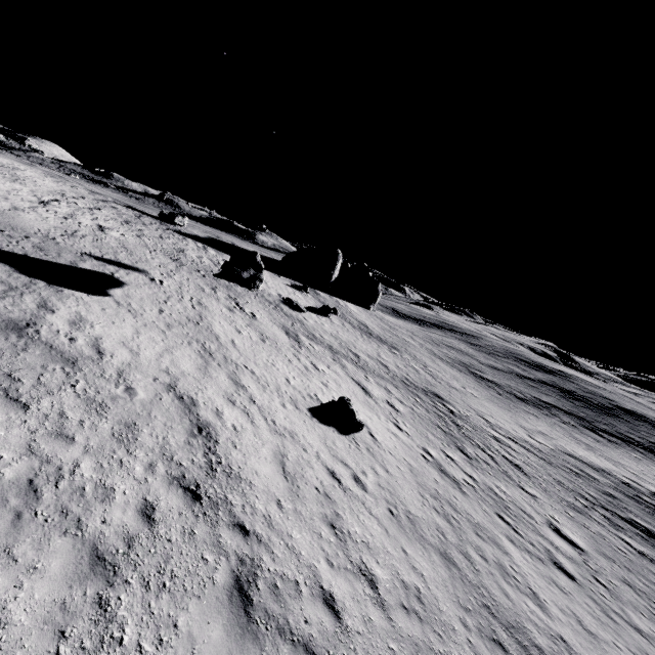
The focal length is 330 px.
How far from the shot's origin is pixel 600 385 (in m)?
72.8

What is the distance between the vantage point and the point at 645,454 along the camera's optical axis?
3622 centimetres

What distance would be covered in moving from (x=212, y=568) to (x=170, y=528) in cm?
112

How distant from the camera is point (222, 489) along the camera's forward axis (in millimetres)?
7953

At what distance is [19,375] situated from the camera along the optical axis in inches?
306

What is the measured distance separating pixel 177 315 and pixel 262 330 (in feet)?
18.8

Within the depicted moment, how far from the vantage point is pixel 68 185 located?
29.9 metres

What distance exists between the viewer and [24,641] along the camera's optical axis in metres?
4.19

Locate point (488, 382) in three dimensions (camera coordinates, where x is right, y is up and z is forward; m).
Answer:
(21.96, -7.46, 44.62)

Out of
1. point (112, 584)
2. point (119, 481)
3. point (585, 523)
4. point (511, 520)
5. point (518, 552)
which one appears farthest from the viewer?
point (585, 523)

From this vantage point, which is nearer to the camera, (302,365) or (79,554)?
(79,554)

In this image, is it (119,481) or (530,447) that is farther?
(530,447)

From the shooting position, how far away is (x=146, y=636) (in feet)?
16.0

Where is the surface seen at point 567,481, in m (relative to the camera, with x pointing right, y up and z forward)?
(16.11, -10.34, 21.98)

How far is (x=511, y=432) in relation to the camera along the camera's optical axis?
27.7 meters

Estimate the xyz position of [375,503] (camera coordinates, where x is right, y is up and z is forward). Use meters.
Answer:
(1.54, -5.69, 10.62)

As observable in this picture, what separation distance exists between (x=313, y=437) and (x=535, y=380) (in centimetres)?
5809

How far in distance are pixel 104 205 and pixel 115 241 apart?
1074cm

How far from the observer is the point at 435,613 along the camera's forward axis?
793 cm

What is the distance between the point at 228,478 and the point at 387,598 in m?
4.68

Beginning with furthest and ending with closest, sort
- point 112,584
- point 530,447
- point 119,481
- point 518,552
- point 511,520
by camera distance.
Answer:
1. point 530,447
2. point 511,520
3. point 518,552
4. point 119,481
5. point 112,584

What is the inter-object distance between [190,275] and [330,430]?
50.3ft

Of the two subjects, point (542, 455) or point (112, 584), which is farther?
point (542, 455)
